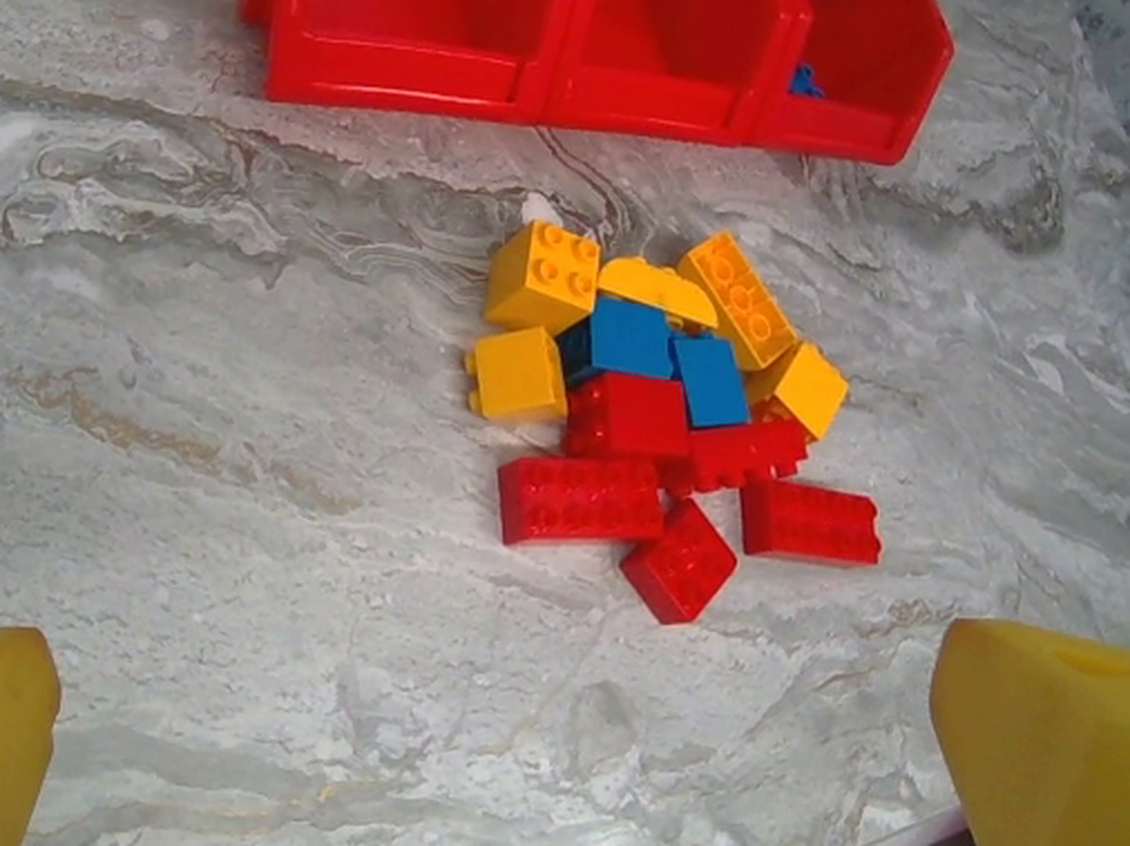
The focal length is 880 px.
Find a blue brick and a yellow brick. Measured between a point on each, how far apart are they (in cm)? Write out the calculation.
Blue brick: pixel (624, 338), depth ≈ 36.1 cm
Yellow brick: pixel (543, 271), depth ≈ 34.2 cm
Offset across the image ≈ 4.3 cm
Depth offset = 36.1 − 34.2 = 1.9 cm
Total distance = √(offset across the image² + depth offset²) = √(4.3² + 1.9²) = 4.7 cm
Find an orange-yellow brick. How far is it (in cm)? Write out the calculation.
Pixel: (758, 327)
Edge pixels: (700, 244), (773, 358)
Size in pixels = √((773 − 700)² + (358 − 244)²) = 135 px
Actual size ≈ 6.4 cm
Distance from the camera = focal length × actual size / size in pixels = 880 × 6.4 / 135 = 41.7 cm
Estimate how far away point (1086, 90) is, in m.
0.696
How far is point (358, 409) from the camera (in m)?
0.334
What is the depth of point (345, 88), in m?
0.341
